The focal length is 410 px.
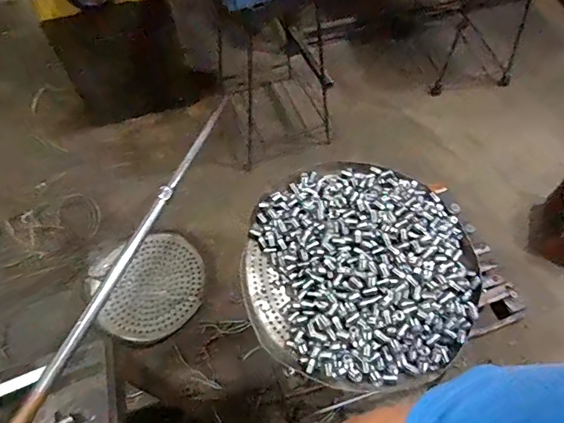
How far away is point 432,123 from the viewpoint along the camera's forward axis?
5.592 ft

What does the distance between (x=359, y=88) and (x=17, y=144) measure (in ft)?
4.498

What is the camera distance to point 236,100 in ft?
5.383

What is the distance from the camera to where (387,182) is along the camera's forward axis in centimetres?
75.0

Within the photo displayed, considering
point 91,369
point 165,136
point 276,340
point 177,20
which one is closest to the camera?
point 91,369

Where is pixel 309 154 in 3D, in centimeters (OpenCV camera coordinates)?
(11.8, -24.5, 175.7)

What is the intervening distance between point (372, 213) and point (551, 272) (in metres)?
1.115

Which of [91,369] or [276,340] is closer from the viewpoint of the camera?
[91,369]

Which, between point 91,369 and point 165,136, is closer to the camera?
point 91,369

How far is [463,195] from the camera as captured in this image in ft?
5.031

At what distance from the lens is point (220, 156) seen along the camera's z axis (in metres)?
1.679

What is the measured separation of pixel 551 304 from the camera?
4.705 ft

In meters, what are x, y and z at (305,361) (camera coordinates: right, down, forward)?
(0.035, 0.224, 0.608)

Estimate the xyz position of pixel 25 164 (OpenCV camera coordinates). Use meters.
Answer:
(-0.947, -0.174, 1.507)

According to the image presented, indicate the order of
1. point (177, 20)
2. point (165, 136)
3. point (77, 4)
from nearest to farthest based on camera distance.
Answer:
1. point (77, 4)
2. point (177, 20)
3. point (165, 136)

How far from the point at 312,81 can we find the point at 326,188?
124.4 centimetres

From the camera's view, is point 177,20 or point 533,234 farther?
point 177,20

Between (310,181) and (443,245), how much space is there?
259 mm

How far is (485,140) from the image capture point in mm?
1799

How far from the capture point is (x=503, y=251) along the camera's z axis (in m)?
1.486

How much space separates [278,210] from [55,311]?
98.4cm

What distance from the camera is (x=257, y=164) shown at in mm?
1723

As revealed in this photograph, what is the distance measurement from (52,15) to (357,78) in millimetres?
1145
